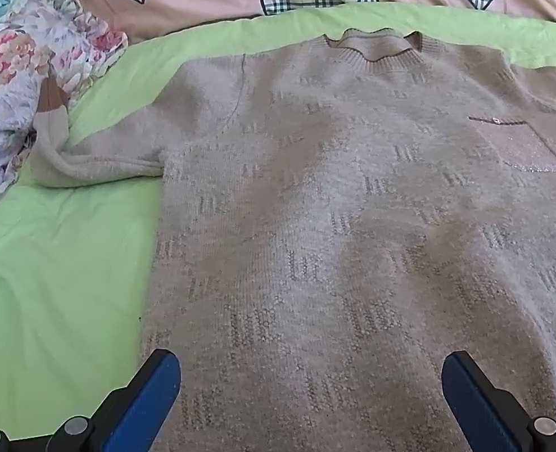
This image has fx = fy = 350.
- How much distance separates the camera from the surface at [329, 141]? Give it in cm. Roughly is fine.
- 27 centimeters, roughly.
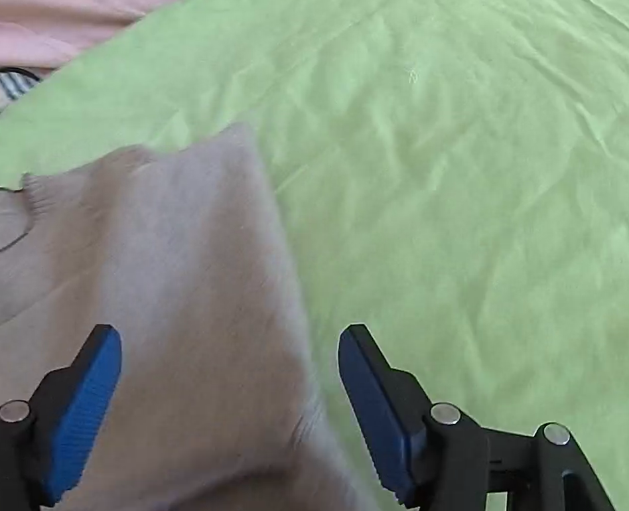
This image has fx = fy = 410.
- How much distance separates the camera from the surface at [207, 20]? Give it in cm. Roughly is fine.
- 28 centimeters, roughly.
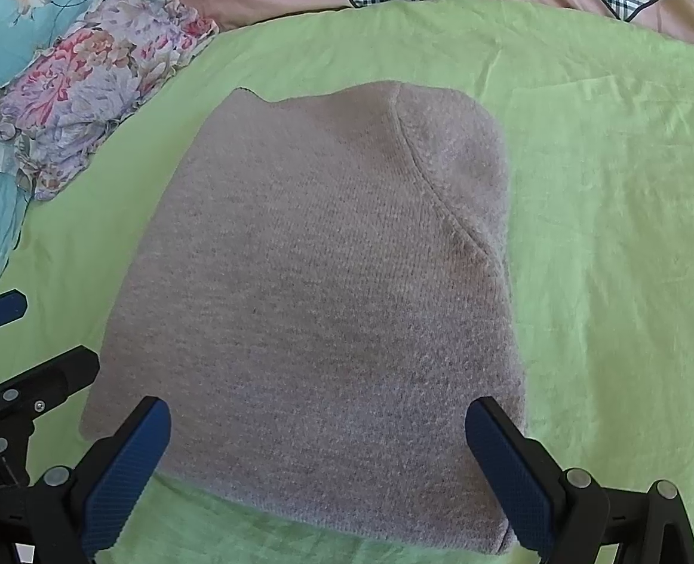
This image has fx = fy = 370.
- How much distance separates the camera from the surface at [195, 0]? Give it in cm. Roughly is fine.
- 47 centimeters, roughly.
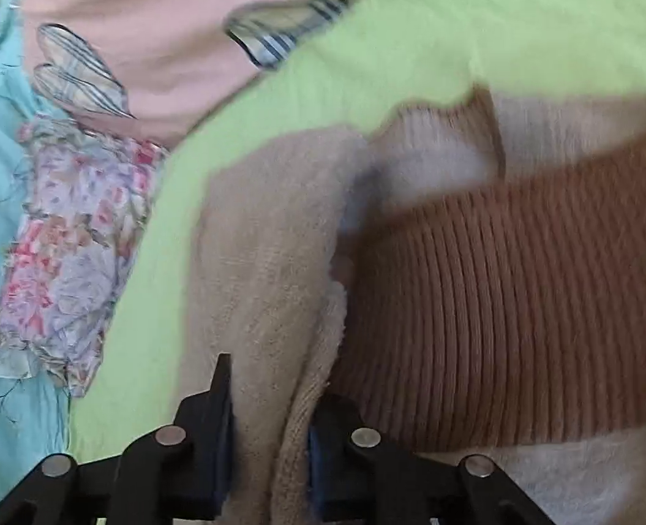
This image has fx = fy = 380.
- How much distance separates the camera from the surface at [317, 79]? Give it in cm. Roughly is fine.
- 26 centimeters, roughly.
